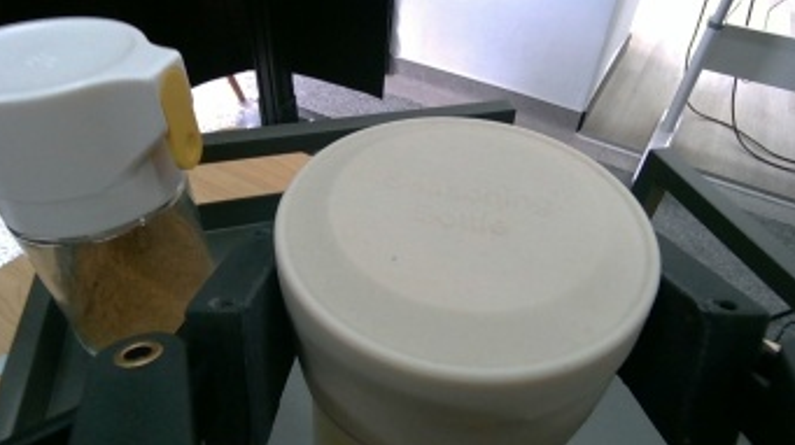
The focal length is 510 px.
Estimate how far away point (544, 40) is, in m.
1.753
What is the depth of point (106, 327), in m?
0.189
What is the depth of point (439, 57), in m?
1.962
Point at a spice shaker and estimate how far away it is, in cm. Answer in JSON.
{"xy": [59, 96], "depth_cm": 12.8}
